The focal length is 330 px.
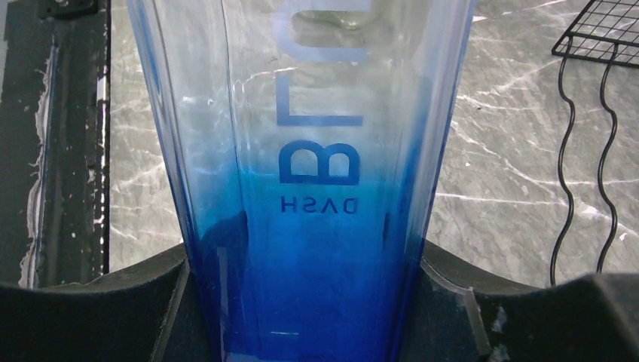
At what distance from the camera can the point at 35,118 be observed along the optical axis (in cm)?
35.3

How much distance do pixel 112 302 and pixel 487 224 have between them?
0.295 meters

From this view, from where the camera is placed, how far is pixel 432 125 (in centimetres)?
7.1

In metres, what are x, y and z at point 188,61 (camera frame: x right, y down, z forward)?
(-0.026, -0.022, 0.061)

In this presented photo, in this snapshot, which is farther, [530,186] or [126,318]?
[530,186]

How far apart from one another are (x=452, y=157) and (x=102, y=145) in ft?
1.176

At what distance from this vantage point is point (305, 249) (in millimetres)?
78

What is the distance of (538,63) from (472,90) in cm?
7.9

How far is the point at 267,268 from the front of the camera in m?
0.080

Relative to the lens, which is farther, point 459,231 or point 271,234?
point 459,231

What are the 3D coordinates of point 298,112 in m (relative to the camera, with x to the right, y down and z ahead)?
(-0.005, -0.013, 0.066)

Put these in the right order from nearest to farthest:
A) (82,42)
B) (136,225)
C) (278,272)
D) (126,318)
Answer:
(126,318), (278,272), (136,225), (82,42)

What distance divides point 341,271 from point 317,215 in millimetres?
17

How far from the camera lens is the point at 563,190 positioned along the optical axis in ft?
0.966

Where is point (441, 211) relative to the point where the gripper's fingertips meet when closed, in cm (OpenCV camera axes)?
(11.1, 1.0, 14.7)

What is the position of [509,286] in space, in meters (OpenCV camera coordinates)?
(0.036, 0.021, 0.064)

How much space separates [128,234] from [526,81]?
424mm

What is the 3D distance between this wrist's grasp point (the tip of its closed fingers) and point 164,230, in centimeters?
21.6

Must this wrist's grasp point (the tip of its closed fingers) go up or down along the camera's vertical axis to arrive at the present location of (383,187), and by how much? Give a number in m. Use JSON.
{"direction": "up", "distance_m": 0.017}

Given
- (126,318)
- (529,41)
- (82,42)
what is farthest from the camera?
(82,42)

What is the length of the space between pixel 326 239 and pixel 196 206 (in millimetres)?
31

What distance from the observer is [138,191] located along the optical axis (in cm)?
32.1

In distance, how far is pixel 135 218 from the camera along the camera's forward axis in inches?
12.28

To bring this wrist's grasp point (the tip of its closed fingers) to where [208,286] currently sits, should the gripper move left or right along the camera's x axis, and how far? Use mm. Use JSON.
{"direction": "left", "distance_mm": 25}

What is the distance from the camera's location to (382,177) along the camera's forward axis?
7.2 cm

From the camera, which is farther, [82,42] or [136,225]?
[82,42]

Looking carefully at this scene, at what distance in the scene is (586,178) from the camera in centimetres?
29.7
